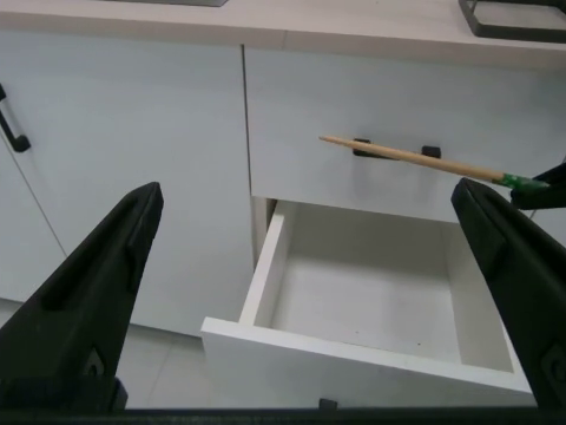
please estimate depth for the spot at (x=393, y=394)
roughly 16.4 in
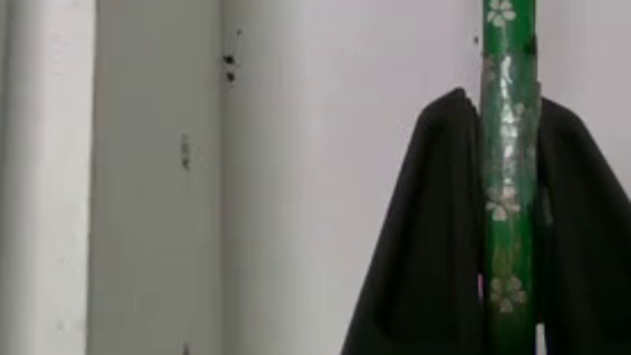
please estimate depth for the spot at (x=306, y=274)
roughly 11.3 in
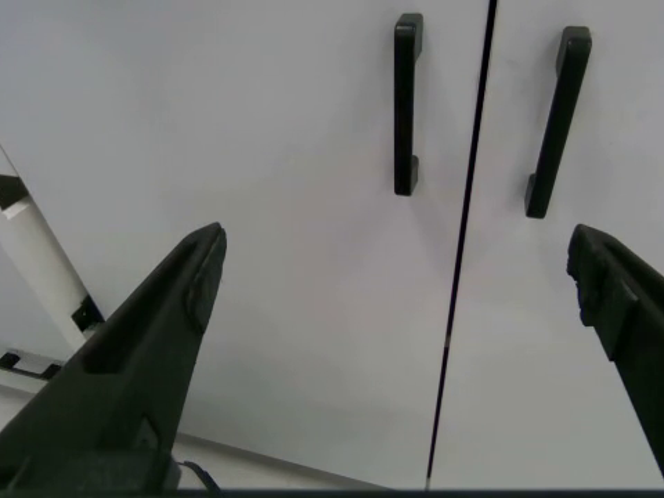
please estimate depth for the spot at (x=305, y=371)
roughly 18.8 in
